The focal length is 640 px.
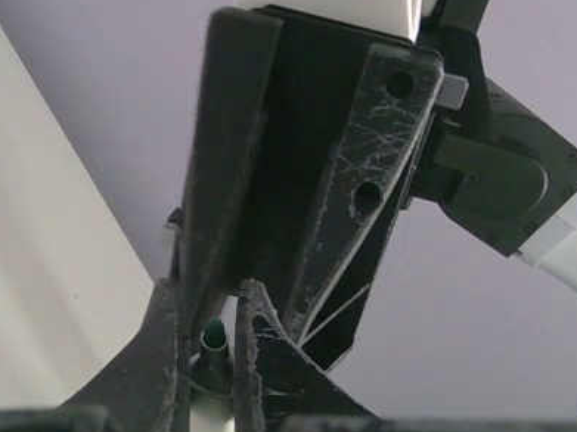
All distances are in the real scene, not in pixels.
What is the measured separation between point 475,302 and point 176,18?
47.2 centimetres

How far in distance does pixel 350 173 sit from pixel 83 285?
1.434 ft

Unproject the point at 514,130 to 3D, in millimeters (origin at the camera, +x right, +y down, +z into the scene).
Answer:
(95, -36, 281)

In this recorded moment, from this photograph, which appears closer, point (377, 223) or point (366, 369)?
point (377, 223)

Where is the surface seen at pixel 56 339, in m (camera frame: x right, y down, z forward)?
(-0.182, 0.098, 0.481)

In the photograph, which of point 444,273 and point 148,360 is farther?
point 444,273

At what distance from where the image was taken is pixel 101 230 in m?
0.64

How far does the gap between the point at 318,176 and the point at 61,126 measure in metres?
0.60

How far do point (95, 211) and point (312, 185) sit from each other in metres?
0.50

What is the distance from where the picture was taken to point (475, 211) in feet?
0.94

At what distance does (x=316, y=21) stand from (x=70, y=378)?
0.39 metres

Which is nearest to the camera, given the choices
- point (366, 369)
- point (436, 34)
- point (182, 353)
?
point (182, 353)

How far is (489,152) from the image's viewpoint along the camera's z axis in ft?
0.89

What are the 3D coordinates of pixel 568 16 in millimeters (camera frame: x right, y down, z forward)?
(282, -202, 674)

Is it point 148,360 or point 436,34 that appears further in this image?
point 436,34

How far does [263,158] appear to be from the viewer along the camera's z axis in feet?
0.64

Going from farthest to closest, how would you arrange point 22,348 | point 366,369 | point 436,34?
1. point 366,369
2. point 22,348
3. point 436,34

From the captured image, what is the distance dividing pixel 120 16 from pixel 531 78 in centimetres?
44.7

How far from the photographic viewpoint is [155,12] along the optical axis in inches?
27.19

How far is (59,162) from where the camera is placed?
2.058ft

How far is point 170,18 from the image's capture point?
68.9cm

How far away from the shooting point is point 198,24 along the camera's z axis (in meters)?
0.69

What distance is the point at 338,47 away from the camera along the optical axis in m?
0.18
